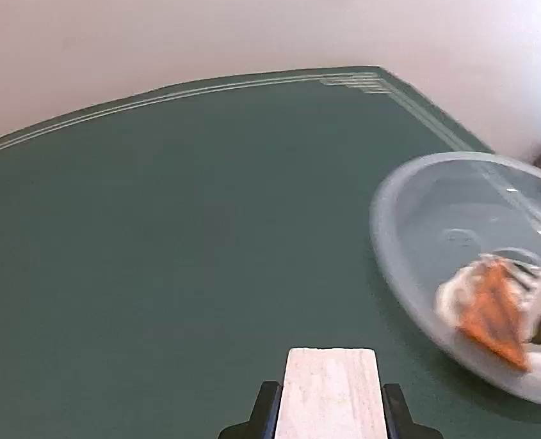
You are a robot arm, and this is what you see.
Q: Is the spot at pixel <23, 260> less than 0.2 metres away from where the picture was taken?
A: nope
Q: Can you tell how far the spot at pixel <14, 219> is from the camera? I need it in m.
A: That's 0.301 metres.
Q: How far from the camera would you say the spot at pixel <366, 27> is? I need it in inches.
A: I'd say 20.1 inches.
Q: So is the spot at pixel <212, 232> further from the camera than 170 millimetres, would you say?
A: yep
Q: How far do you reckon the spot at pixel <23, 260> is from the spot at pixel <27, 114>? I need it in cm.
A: Close to 31.1 centimetres.
